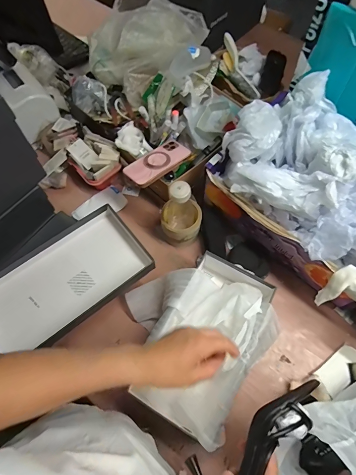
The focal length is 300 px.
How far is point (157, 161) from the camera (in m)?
0.653
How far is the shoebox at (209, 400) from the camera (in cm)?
57.1
